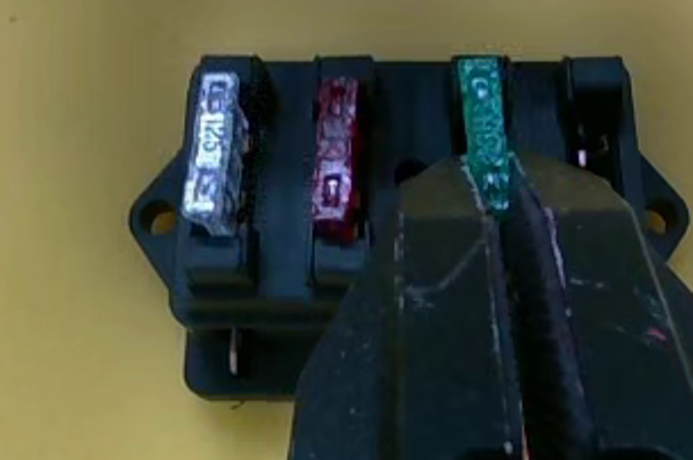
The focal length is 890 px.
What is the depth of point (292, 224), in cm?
11.8
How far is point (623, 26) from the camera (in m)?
0.154
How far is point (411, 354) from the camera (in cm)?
6.3
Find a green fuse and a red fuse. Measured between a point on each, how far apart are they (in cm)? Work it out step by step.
Green fuse: pixel (482, 83), depth ≈ 11.1 cm
Red fuse: pixel (338, 128), depth ≈ 11.6 cm
Gap in the image plane ≈ 1.9 cm
Depth gap = 11.6 − 11.1 = 0.5 cm
Straight-line distance = √(gap in the image plane² + depth gap²) = √(1.9² + 0.5²) = 2.0 cm
